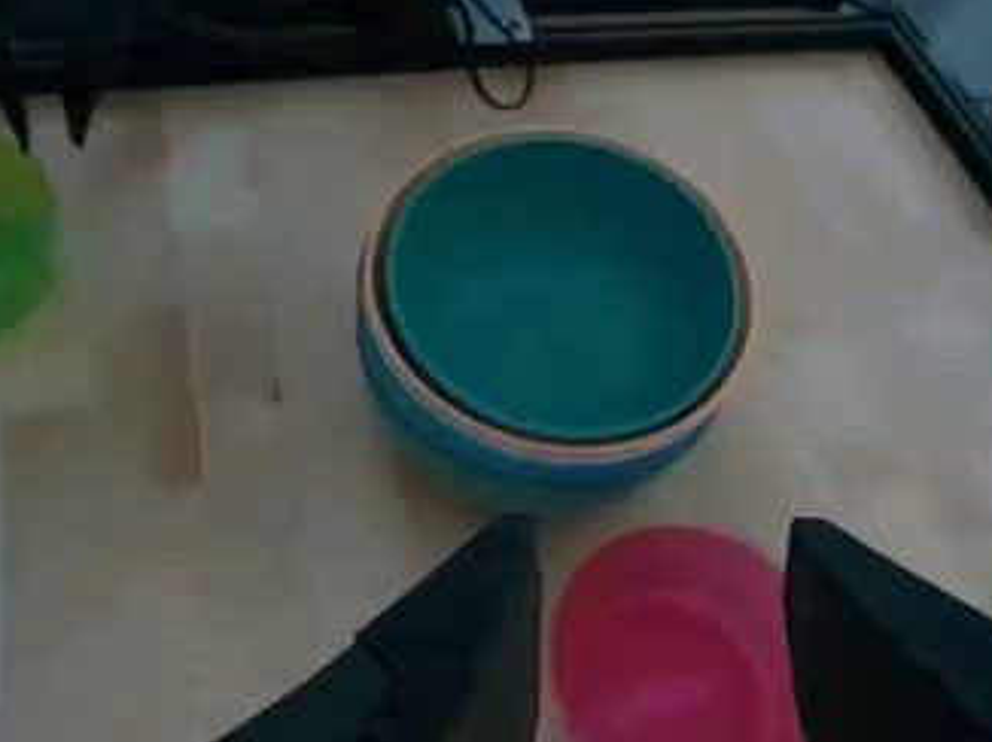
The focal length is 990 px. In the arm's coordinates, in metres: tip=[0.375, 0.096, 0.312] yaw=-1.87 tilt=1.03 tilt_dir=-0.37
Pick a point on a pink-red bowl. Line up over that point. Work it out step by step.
Pink-red bowl: at (680, 658)
Going straight down, the gripper lands: below the picture
Offset right in the picture ≈ 0.082 m
Offset up in the picture ≈ 0.127 m
Picture right, in the arm's axes = (cos(yaw), sin(yaw)) = (cos(-1.87), sin(-1.87)) = (-0.295, -0.956)
Picture up, in the arm's axes = (-sin(yaw), cos(yaw)) = (0.956, -0.295)
Move = offset right × picture right + offset up × picture up = 0.082 × (-0.295, -0.956) + 0.127 × (0.956, -0.295) = (0.097, -0.116) m
New position = tip + move = (0.375, 0.096) + (0.097, -0.116) = (0.472, -0.020) m
Distance to move = √(0.097² + (-0.116)²) = 0.151 m
Lined up to begin with (within 0.02 m)? 0.151 ≥ 0.02, so no
